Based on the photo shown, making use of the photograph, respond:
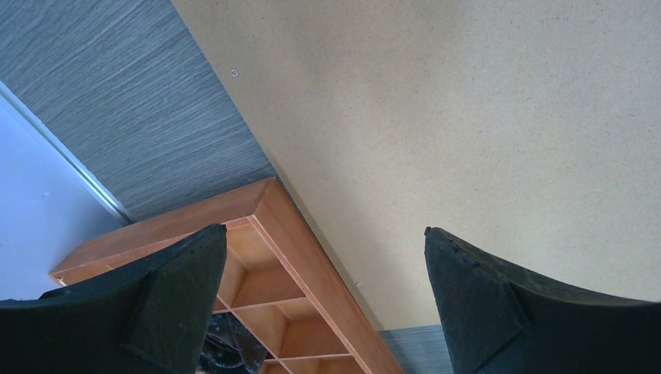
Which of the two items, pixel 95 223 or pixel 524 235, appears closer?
pixel 524 235

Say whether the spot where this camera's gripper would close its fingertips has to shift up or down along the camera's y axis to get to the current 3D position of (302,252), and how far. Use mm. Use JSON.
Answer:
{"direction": "down", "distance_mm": 34}

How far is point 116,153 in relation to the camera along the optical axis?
11.18 inches

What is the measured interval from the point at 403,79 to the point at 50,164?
356 mm

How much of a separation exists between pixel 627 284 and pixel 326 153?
262 mm

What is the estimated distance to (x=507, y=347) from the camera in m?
0.080

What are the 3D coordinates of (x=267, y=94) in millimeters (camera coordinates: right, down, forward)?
(-42, -64, 227)

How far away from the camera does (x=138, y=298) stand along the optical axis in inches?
3.19

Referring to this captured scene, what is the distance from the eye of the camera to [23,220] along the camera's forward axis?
321 millimetres

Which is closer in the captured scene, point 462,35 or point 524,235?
point 462,35

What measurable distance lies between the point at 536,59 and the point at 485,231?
130mm

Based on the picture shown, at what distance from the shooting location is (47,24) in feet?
0.746

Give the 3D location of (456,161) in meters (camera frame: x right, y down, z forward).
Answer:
(0.087, -0.019, 0.231)

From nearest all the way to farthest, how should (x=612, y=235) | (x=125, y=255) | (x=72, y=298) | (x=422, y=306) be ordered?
(x=72, y=298) → (x=612, y=235) → (x=125, y=255) → (x=422, y=306)

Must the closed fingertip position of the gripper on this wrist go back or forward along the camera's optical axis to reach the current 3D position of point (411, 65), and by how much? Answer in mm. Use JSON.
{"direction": "forward", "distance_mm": 50}

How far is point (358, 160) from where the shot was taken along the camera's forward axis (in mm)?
245

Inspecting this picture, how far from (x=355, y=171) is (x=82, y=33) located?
21.1 cm

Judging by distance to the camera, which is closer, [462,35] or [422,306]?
[462,35]

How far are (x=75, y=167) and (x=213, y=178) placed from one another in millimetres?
161

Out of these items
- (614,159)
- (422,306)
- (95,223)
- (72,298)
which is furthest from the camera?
(95,223)

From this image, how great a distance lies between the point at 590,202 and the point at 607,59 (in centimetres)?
9.8

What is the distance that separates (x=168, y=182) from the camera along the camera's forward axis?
0.961 ft

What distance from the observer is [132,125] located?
0.264m

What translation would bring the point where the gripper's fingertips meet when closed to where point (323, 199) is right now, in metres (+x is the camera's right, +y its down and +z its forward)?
(-0.003, -0.009, 0.122)

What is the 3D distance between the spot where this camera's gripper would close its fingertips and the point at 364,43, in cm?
11.6

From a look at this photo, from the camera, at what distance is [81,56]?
0.777 ft

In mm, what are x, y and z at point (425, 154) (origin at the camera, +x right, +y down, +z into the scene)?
(66, -24, 232)
